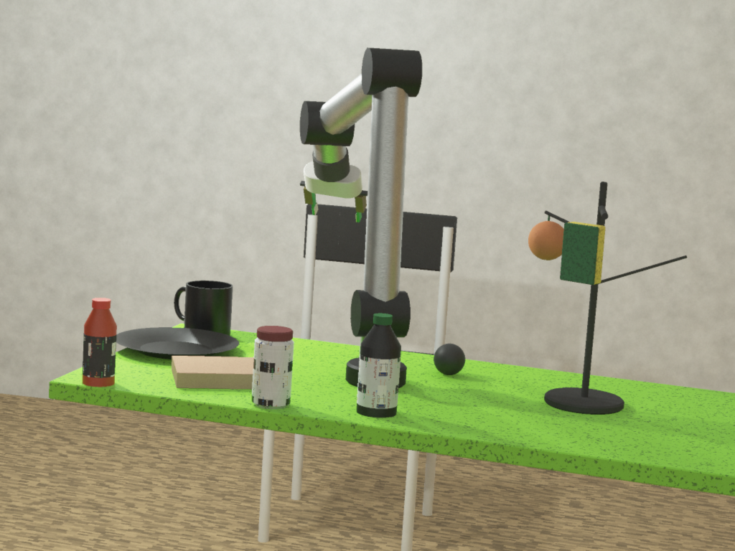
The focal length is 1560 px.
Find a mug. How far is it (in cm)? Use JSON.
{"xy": [206, 305], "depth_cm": 293.1}
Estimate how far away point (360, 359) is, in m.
2.470
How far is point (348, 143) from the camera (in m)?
2.841
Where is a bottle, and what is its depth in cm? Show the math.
Location: (99, 345)
Edge pixels: (98, 386), (101, 298)
Apparent span = sqrt((101 - 98)^2 + (386 - 298)^2) = 88 px
Real span: about 14.4 cm
Depth = focal length * real span / apparent span = 1560 * 14.4 / 88 = 255.3 cm
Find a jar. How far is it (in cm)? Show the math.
Location: (273, 367)
Edge pixels: (270, 408), (275, 325)
Apparent span = sqrt((275 - 270)^2 + (408 - 325)^2) = 83 px
Real span: about 13.1 cm
Depth = focal length * real span / apparent span = 1560 * 13.1 / 83 = 246.2 cm
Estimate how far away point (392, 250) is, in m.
2.636
